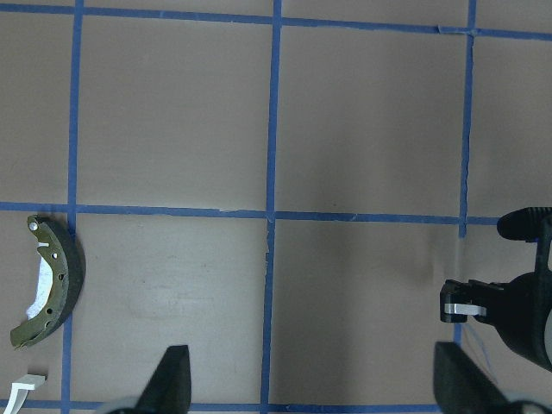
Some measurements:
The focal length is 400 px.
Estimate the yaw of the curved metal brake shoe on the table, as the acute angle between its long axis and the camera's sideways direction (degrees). 81 deg
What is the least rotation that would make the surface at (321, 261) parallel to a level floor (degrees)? 0 deg
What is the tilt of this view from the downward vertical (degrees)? 2 deg
